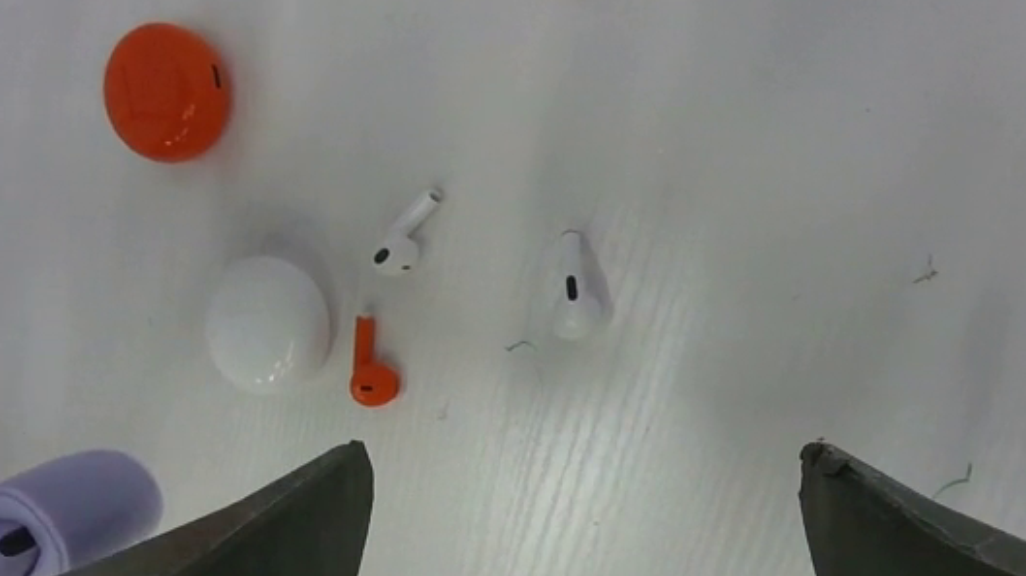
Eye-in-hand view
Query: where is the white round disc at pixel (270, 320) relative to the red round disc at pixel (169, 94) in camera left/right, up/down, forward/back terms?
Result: 3.9 centimetres to the right; 8.1 centimetres down; 0.5 centimetres back
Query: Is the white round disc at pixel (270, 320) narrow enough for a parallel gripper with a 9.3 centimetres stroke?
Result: yes
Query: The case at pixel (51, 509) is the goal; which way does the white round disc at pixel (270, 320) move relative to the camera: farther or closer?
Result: closer
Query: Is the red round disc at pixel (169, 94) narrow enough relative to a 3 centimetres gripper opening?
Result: no
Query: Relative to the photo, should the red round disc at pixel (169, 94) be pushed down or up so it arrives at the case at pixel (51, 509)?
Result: down
